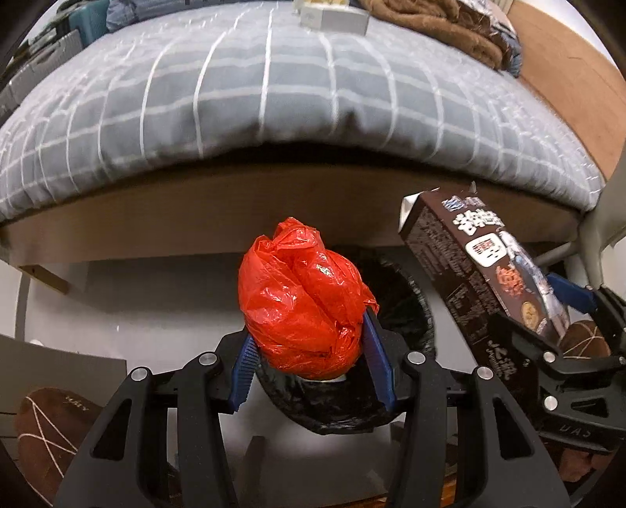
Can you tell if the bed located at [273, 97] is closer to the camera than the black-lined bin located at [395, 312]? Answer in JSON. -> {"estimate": true}
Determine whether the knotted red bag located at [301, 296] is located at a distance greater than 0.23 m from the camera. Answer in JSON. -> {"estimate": false}
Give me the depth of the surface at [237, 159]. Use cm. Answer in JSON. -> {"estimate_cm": 20.6}
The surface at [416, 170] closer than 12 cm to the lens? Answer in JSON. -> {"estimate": false}
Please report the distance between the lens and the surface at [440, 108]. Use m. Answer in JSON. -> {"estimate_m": 0.158}
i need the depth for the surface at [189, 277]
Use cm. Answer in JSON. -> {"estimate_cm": 57.4}
